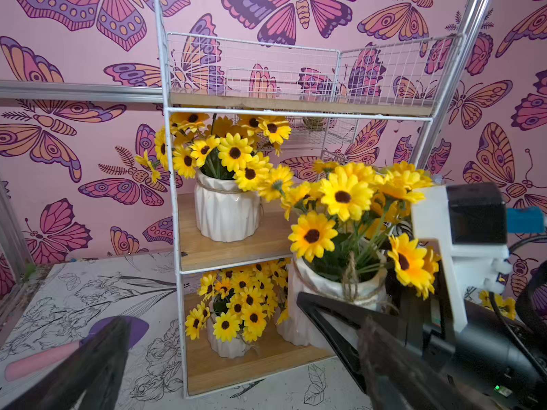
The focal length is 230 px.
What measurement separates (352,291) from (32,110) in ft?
2.198

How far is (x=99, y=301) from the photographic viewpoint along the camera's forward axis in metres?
0.468

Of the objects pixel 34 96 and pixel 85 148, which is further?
pixel 85 148

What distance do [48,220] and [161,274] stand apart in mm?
317

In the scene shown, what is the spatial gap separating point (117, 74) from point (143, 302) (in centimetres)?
47.5

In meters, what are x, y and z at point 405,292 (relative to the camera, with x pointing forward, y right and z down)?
(0.196, 0.102, 0.064)

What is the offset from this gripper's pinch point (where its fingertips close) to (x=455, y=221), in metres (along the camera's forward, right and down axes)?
(0.065, 0.125, -0.039)

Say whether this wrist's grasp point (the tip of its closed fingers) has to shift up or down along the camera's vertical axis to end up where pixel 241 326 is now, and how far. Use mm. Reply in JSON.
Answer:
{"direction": "down", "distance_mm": 117}

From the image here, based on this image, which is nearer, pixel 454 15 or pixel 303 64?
pixel 303 64

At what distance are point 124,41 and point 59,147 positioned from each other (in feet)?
0.883

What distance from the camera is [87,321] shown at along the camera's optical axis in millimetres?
425

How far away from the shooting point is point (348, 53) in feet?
2.063

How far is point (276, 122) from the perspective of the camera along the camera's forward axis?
0.801ft

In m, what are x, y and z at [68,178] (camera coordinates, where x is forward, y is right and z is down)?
(0.498, -0.501, -0.060)

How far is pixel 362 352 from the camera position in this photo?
10.4 centimetres

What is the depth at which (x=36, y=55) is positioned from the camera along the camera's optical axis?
15.41 inches

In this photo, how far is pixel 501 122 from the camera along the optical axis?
677 millimetres

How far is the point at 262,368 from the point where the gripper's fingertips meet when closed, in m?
0.380

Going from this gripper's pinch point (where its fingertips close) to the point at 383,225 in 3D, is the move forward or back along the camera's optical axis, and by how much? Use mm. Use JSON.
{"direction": "forward", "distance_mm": 109}

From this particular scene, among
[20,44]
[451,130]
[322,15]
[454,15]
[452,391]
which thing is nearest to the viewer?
[452,391]

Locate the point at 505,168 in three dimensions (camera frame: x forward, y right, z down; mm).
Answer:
(678, 592, -88)

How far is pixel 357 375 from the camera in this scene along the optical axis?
0.665ft

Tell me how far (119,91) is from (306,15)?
1.515 feet

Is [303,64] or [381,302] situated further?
[303,64]

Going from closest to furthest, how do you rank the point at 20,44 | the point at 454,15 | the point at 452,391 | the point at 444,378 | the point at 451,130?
the point at 452,391 → the point at 444,378 → the point at 20,44 → the point at 454,15 → the point at 451,130

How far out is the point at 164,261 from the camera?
0.599 meters

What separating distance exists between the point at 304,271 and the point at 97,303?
19.90 inches
